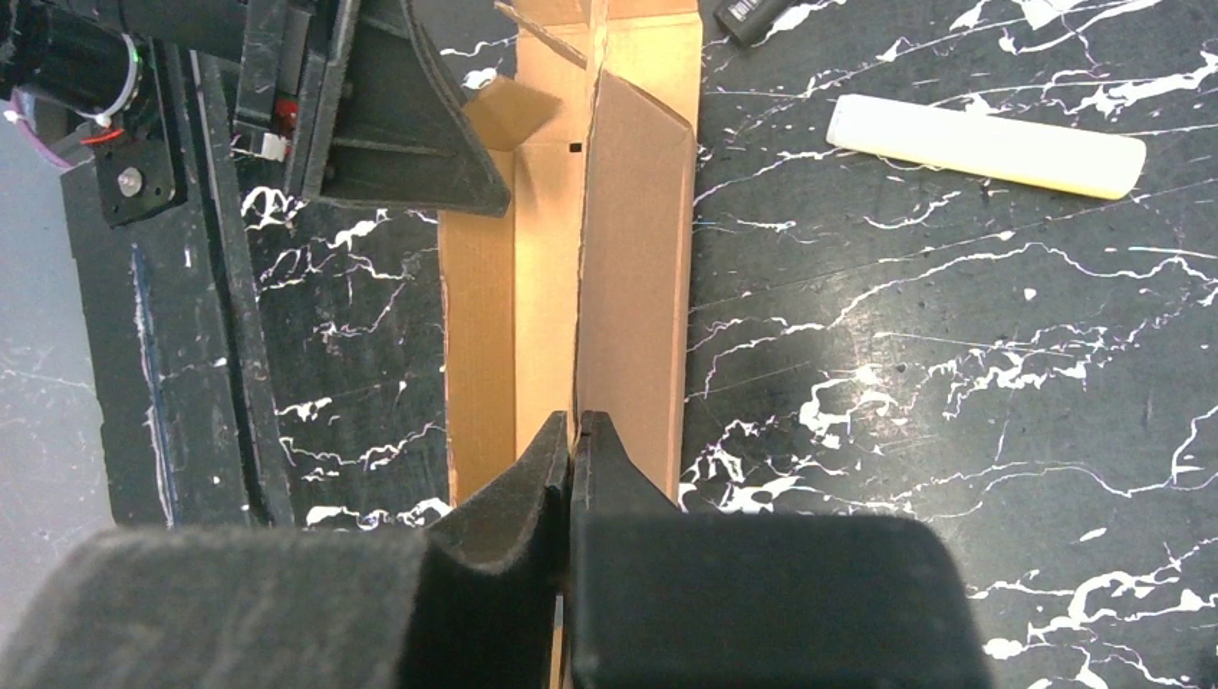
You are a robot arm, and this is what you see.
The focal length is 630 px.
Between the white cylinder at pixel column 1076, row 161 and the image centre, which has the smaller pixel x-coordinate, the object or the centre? the centre
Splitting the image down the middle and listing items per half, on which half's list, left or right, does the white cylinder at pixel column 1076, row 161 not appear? left
